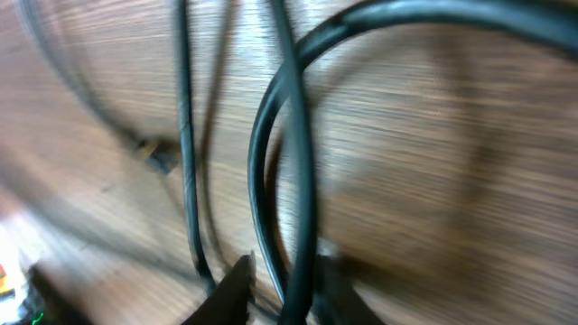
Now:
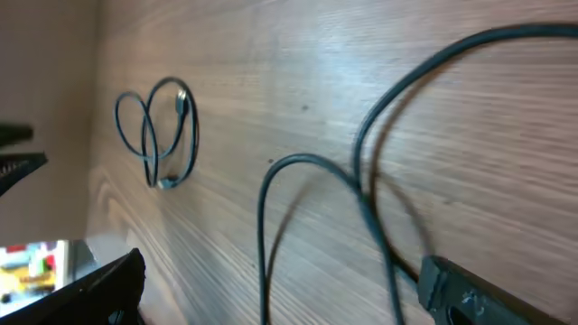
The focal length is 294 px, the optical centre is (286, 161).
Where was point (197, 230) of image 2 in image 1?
[22, 160]
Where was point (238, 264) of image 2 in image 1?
[49, 173]
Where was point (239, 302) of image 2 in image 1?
[64, 210]
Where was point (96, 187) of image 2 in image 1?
out of view
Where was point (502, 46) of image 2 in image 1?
out of view
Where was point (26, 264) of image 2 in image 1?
out of view
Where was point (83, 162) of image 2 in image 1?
out of view
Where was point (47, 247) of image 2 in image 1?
out of view
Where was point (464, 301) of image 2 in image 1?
on the gripper
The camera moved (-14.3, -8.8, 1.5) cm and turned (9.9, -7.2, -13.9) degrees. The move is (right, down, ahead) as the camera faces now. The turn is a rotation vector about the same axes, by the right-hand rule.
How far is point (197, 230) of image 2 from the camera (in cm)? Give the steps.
Same point in image 1: (22, 160)
Lens distortion: small
Corrected for the turn = (22, 160) rotated by (-9.9, 7.2, 13.9) degrees = (84, 155)
Parallax in x = 84 - 197 = -113 px
Pixels from centre = 84 - 286 = -202 px
Depth = (focal length * move right - pixels from centre * move ahead) / parallax = (294 * (-14.3) - (-202) * 1.5) / (-113) = (-4204.2 - (-303)) / (-113) = -3901.2 / (-113) = 34.5 cm
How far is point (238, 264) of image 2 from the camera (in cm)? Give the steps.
Same point in image 1: (49, 173)
Lens distortion: small
Corrected for the turn = (49, 173) rotated by (-9.9, 7.2, 13.9) degrees = (101, 172)
Parallax in x = 101 - 238 = -137 px
Pixels from centre = 101 - 286 = -185 px
Depth = (focal length * move right - pixels from centre * move ahead) / parallax = (294 * (-14.3) - (-185) * 1.5) / (-137) = (-4204.2 - (-277.5)) / (-137) = -3926.7 / (-137) = 28.7 cm
